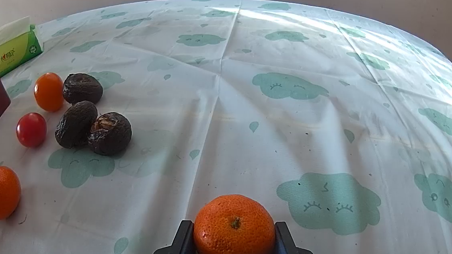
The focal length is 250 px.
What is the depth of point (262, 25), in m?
0.334
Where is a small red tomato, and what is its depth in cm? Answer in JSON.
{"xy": [31, 130], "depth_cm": 15.5}
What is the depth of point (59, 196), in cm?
14.0
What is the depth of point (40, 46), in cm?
31.8
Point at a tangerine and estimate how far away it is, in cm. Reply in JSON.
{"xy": [234, 234], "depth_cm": 10.1}
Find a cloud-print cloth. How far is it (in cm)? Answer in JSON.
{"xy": [311, 93], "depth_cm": 21.3}
